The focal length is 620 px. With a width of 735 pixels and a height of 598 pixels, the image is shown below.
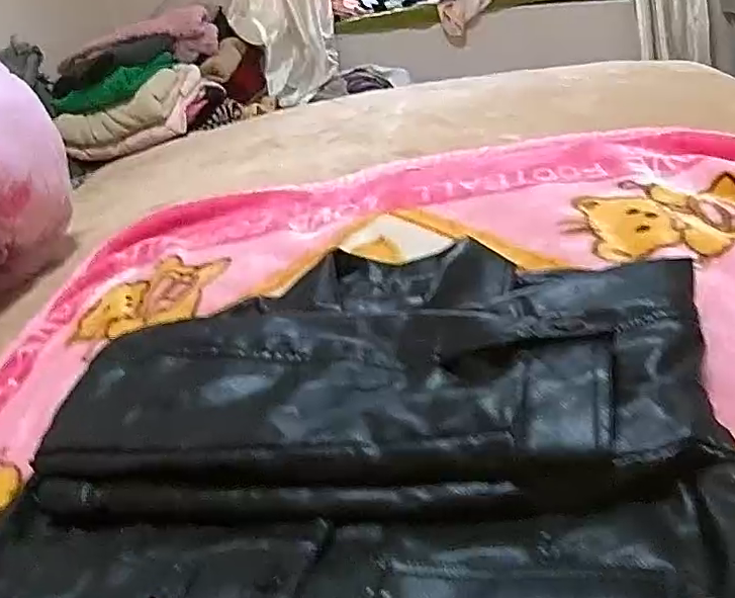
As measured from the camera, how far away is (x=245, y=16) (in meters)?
2.614

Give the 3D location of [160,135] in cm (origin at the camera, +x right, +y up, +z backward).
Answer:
(-73.1, 60.4, -207.7)

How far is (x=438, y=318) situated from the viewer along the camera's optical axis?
394 mm

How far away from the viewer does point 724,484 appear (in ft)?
0.768

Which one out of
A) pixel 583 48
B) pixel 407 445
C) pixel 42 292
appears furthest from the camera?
pixel 583 48

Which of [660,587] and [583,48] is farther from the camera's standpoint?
[583,48]

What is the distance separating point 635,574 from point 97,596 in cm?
26.0

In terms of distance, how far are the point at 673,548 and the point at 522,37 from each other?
9.543 ft

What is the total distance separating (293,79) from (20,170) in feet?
6.550

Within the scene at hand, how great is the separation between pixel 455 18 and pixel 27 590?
9.564 feet

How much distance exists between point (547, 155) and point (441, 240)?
275 millimetres

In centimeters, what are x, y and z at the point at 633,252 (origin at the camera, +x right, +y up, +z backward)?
(22.7, 4.7, -50.4)

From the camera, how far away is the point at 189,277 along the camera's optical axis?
2.338 feet

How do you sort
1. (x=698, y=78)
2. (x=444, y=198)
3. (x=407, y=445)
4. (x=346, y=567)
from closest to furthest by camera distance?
(x=346, y=567), (x=407, y=445), (x=444, y=198), (x=698, y=78)

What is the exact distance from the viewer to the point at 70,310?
2.465ft

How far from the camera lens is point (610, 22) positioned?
2575 millimetres

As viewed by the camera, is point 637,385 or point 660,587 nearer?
point 660,587

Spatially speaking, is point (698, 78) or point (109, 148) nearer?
point (698, 78)

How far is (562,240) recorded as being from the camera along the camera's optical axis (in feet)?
1.811

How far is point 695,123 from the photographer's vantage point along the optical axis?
0.890 metres

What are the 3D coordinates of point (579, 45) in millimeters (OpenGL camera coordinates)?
(954, 1250, -2666)

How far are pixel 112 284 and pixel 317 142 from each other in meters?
0.649

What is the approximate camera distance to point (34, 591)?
0.284m
